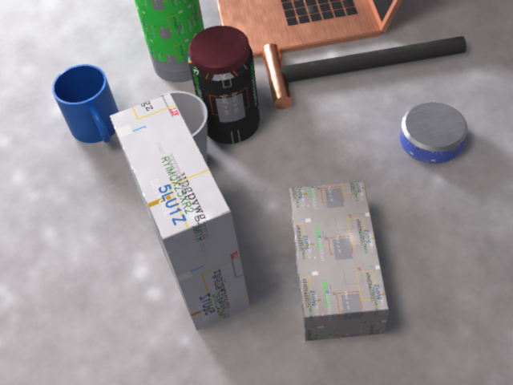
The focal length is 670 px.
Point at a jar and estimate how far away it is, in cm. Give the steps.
Pixel: (225, 83)
Endpoints: (213, 27), (239, 142)
Size in pixels = √((239 − 213)² + (142 − 27)²) = 118 px
Actual size ≈ 16.1 cm
Depth = focal length × actual size / size in pixels = 670 × 16.1 / 118 = 91.4 cm
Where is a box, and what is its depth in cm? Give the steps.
Pixel: (337, 262)
Endpoints: (330, 184), (348, 336)
Size in pixels = √((348 − 330)² + (336 − 184)²) = 153 px
Actual size ≈ 17.9 cm
Depth = focal length × actual size / size in pixels = 670 × 17.9 / 153 = 78.4 cm
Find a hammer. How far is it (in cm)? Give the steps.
Pixel: (349, 63)
Endpoints: (268, 78), (430, 40)
Size in pixels = √((430 − 268)² + (78 − 40)²) = 166 px
Actual size ≈ 24.7 cm
Depth = focal length × actual size / size in pixels = 670 × 24.7 / 166 = 99.7 cm
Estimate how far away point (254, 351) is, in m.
0.762
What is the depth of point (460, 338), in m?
0.752
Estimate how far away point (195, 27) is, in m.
0.950
